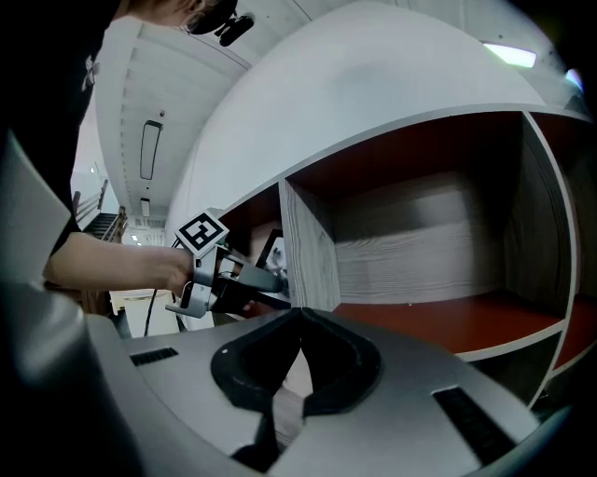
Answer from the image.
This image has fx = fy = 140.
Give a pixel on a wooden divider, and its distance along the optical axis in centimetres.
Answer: (308, 252), 19.1 centimetres
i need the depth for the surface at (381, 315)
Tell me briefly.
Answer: Estimated at 17.7 centimetres.
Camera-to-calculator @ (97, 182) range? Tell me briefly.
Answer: I don't see any calculator in this image.
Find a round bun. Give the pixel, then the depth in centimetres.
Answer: I can't find the round bun in this picture.
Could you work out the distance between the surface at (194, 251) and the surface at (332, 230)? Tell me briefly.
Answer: Close to 23.7 centimetres.
